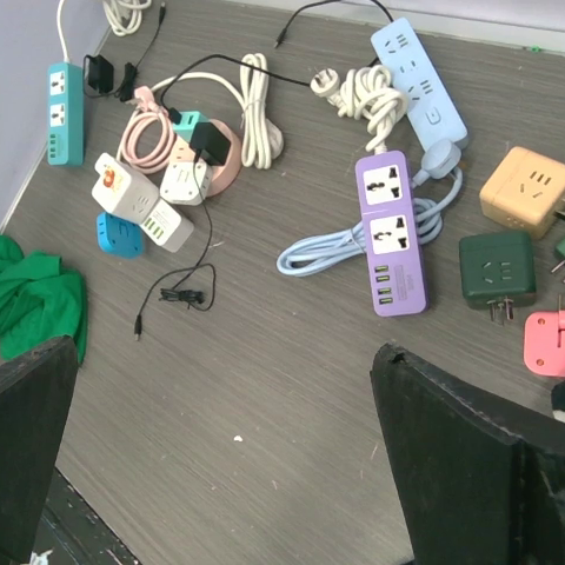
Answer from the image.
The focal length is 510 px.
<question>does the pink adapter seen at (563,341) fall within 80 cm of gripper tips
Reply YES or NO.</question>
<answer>YES</answer>
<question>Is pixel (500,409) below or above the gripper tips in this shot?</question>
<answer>below</answer>
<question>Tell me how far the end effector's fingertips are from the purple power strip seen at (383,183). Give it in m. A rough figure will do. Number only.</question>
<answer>0.40</answer>
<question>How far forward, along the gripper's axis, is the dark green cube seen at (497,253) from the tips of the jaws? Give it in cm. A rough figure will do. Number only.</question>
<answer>22</answer>
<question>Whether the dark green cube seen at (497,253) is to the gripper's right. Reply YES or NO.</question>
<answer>YES</answer>
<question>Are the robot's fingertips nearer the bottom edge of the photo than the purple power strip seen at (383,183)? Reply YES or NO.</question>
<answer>YES</answer>
